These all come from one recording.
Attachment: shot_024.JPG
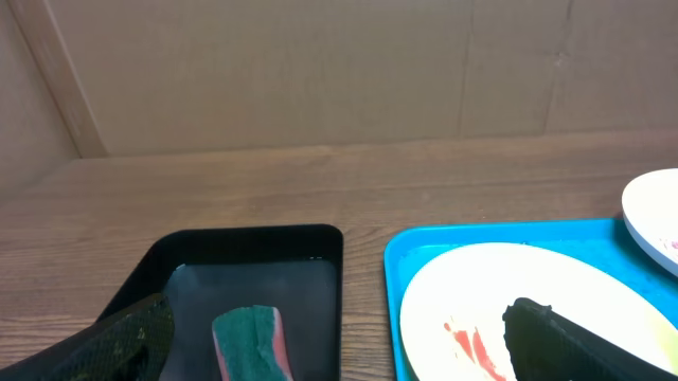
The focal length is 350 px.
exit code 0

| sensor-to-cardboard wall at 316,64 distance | 0.550 m |
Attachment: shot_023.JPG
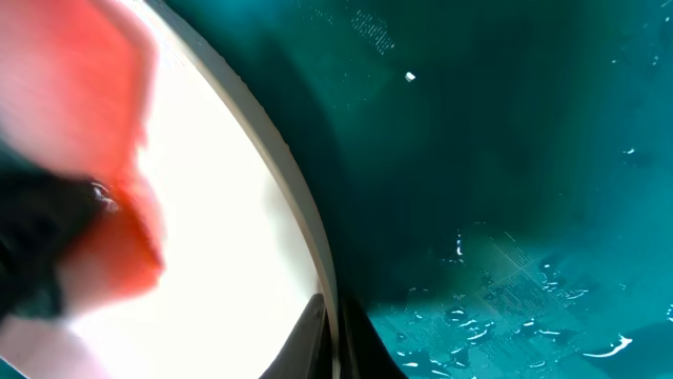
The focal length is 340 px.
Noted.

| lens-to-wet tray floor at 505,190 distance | 0.072 m |
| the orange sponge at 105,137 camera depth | 0.098 m |
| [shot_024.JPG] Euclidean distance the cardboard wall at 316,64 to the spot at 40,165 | 0.514 m |
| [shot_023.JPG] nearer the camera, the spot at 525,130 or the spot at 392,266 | The spot at 525,130 |
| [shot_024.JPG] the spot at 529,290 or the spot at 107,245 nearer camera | The spot at 529,290 |
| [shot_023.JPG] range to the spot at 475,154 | 0.071 m |
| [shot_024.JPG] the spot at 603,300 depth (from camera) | 0.268 m |
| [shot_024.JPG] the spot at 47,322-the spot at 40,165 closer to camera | The spot at 47,322 |
